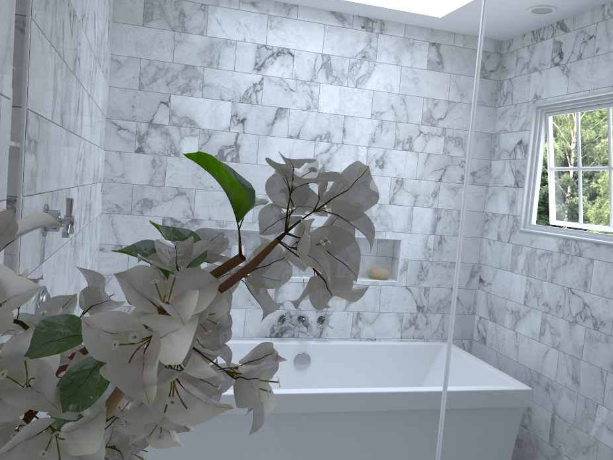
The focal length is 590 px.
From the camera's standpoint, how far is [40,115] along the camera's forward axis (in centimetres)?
414

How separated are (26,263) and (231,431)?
1.72m

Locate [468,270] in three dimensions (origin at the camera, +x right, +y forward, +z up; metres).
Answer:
(1.39, 5.03, -0.35)

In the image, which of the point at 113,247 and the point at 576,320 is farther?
the point at 113,247

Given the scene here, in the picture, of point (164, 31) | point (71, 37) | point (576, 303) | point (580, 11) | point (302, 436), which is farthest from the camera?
point (164, 31)

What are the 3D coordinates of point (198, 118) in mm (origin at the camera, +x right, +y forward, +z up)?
(-1025, 5587, 1054)

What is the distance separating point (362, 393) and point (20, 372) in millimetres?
3691

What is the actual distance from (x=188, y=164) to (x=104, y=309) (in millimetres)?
5052

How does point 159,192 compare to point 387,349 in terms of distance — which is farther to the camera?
point 159,192

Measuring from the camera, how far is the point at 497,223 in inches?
200

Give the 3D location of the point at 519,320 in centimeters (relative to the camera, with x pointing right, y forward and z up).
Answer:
(162, 444, -69)

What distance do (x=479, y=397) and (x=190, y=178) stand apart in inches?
123

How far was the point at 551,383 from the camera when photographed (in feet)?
13.0

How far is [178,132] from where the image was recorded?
555 cm

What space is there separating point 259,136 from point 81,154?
1633mm

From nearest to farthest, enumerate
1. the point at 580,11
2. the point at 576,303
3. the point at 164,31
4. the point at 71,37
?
1. the point at 576,303
2. the point at 71,37
3. the point at 580,11
4. the point at 164,31

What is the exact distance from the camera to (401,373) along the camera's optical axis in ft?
15.1

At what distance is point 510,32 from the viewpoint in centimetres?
558

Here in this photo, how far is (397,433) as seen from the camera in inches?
148

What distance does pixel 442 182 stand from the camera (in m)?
5.34

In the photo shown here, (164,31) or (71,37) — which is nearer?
(71,37)

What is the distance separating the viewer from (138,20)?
5721mm

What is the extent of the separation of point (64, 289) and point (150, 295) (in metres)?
4.09
